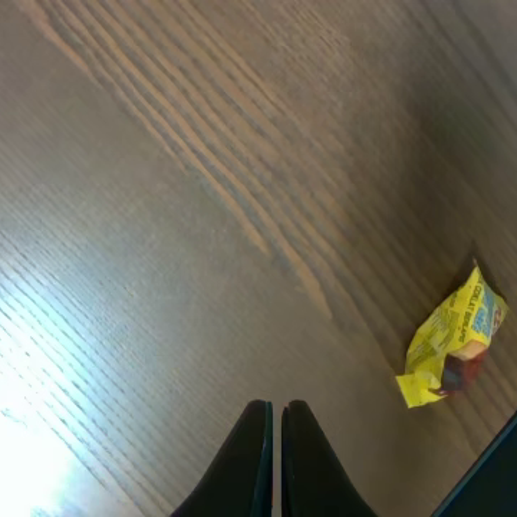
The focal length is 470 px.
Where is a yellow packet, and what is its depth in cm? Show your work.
Location: (451, 339)
Opposite edges: (406, 401), (494, 293)
Span in pixels = sqrt((494 - 406)^2 + (401 - 293)^2) = 139 px
Physical span: about 9.5 cm
Distance = focal length * physical span / span in pixels = 470 * 9.5 / 139 = 32.1 cm
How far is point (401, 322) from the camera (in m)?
0.330
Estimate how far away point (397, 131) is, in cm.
32.6
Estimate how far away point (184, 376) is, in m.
0.305
